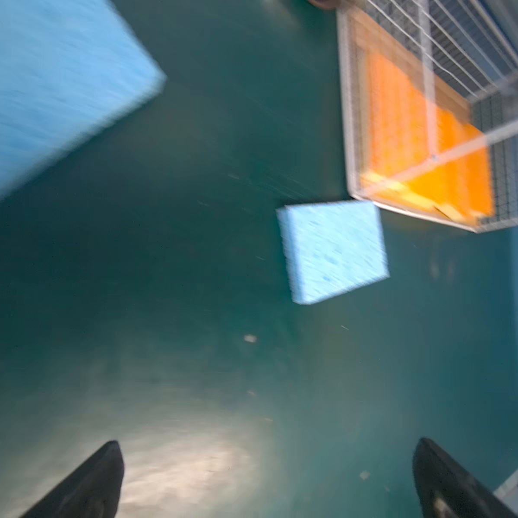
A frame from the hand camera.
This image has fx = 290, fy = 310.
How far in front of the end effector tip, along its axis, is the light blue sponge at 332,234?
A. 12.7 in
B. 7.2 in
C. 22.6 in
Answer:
B
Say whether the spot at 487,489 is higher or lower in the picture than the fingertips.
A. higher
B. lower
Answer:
B
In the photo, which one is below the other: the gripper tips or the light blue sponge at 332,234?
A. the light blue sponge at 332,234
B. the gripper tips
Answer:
B
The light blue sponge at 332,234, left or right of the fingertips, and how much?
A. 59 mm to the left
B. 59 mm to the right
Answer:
B
